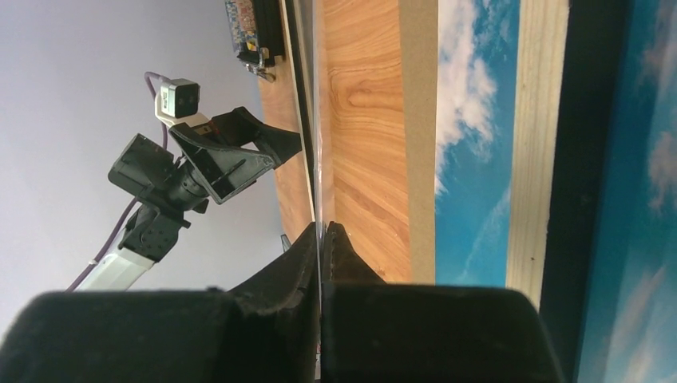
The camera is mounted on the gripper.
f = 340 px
In this image, the depth of the spot at (x=43, y=258) is roughly 77.4 cm.
In this image, the depth of the spot at (x=359, y=69) is roughly 26.6 cm.
In this image, the depth of the spot at (x=286, y=215) is roughly 80.6 cm.
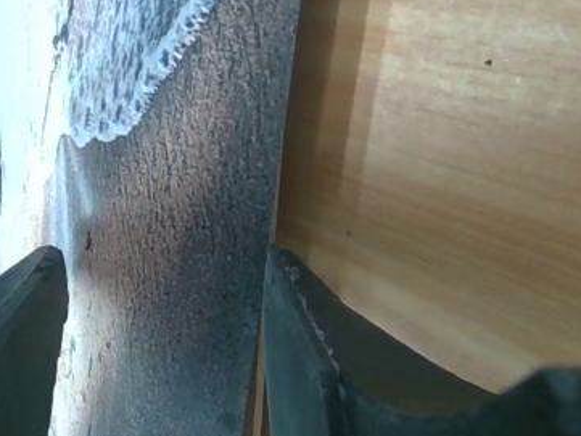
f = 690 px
In this image, the depth of the spot at (x=358, y=248) is roughly 14.7 cm.
In this image, the depth of the spot at (x=181, y=0) is roughly 15.2 cm.
In this image, the depth of the spot at (x=470, y=98) is roughly 12.2 cm.
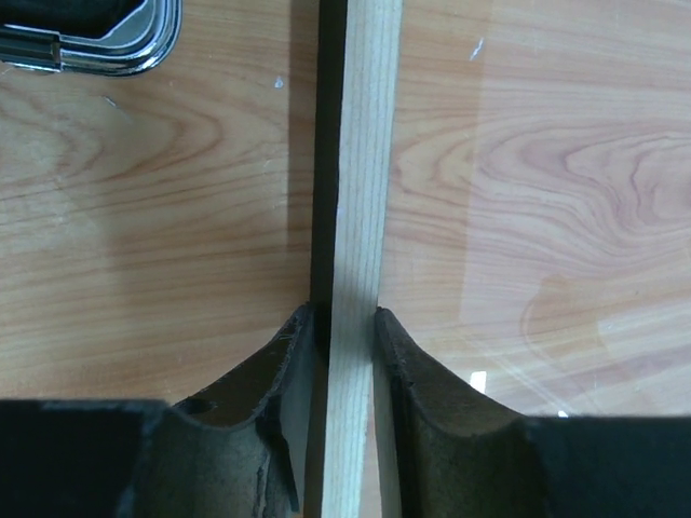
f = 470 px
In this image, the depth of the spot at (x=556, y=114) is roughly 16.6 cm.
In this image, the depth of the spot at (x=647, y=266) is roughly 21.5 cm.
In this image, the depth of the spot at (x=3, y=191) is roughly 11.2 cm.
